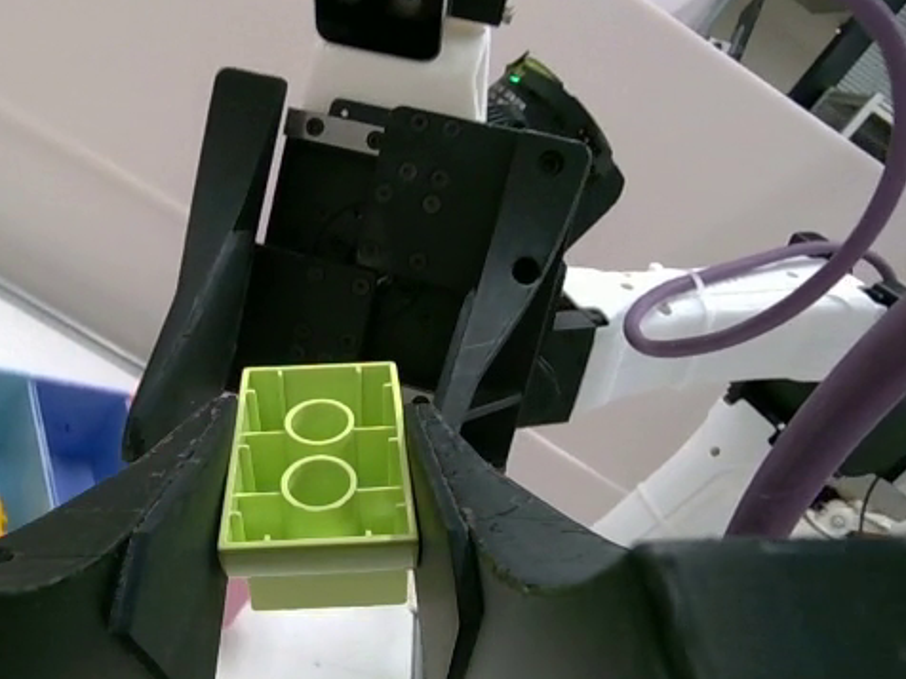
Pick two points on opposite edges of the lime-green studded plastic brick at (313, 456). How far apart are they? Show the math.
Physical size ≈ 4.5 cm
Edges: (310, 365), (320, 605)
Apparent size = √((320 − 310)² + (605 − 365)²) = 240 px
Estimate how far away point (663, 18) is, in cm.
64.2
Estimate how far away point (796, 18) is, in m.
3.688
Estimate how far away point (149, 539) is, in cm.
8.5
